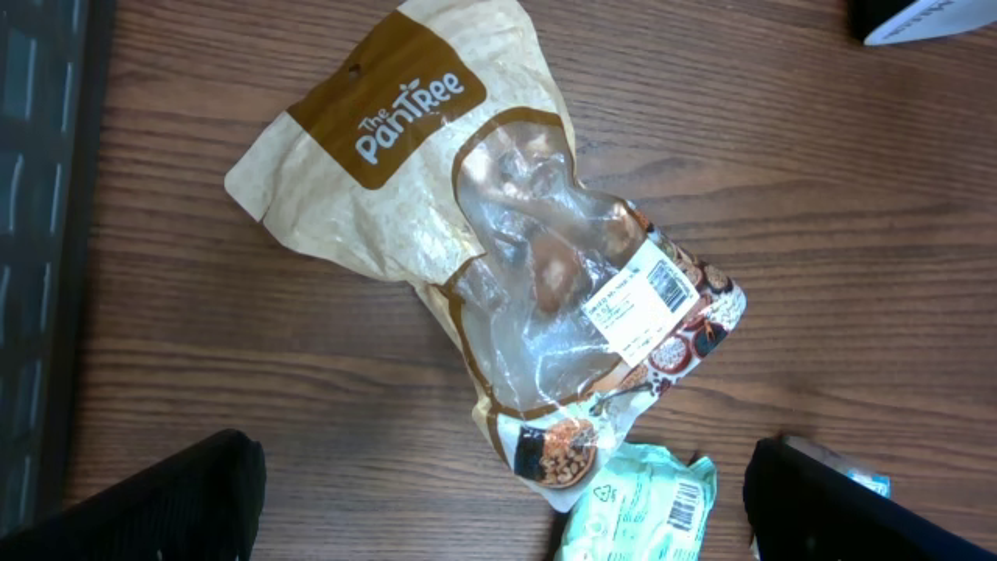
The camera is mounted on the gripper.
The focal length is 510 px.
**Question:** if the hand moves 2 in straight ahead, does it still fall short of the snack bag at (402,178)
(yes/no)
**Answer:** yes

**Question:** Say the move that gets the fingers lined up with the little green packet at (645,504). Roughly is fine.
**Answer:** right 3 in / down 6 in

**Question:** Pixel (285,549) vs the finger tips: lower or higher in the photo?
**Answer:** lower

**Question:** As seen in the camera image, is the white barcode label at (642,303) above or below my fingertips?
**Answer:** above

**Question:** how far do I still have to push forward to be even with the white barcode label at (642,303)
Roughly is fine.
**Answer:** about 5 in

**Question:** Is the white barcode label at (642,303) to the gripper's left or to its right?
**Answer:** right

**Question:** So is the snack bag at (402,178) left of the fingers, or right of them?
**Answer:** left

